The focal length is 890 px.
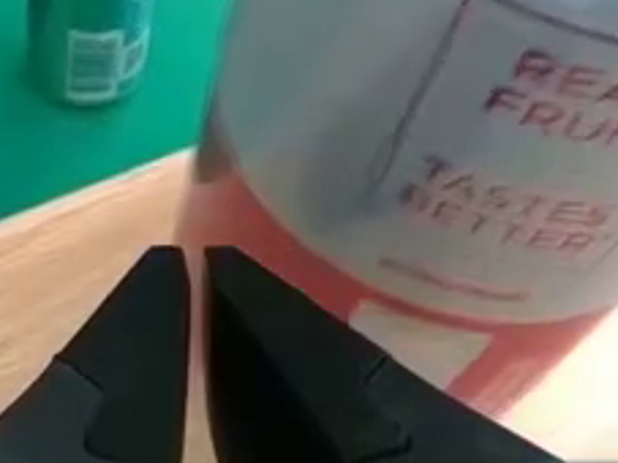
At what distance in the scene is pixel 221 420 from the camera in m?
0.096

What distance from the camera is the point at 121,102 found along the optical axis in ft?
1.223

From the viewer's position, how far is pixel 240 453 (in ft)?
0.293

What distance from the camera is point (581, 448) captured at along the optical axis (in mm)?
183

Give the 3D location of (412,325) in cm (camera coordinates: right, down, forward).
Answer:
(1.2, 1.1, 11.5)

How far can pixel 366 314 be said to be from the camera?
0.374ft

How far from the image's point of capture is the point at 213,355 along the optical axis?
0.096 meters

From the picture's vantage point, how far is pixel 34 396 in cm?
6.7

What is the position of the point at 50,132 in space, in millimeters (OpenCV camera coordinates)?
(-107, -41, 355)

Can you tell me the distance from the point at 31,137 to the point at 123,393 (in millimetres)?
304

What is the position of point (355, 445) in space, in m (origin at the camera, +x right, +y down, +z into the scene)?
(0.003, 0.015, 0.065)

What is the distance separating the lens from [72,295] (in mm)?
169

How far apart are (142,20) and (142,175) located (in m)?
0.176

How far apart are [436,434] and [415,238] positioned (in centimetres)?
4.1

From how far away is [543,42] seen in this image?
8.2cm
